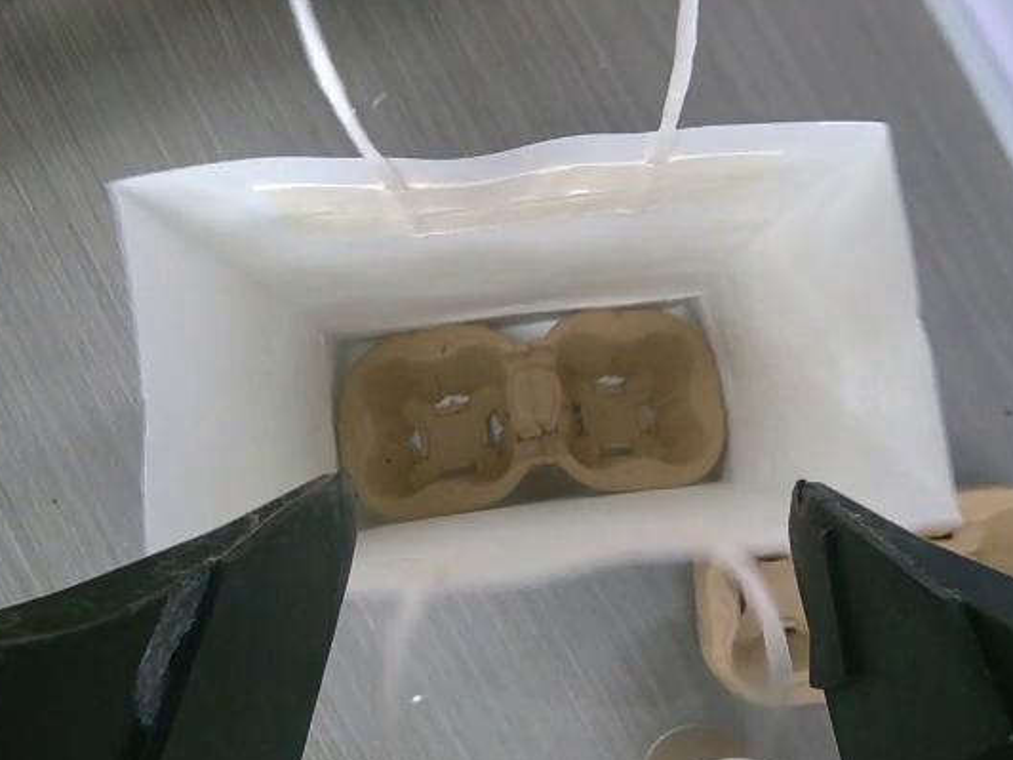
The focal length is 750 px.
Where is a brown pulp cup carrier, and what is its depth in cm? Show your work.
Pixel: (452, 410)
Endpoints: (339, 433), (719, 386)
Apparent size = sqrt((719 - 339)**2 + (433 - 386)**2) = 383 px
True size ~ 21.2 cm
Depth = focal length * true size / apparent size = 750 * 21.2 / 383 = 41.5 cm
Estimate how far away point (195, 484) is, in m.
0.21
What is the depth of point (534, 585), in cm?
45.3
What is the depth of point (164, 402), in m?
0.20
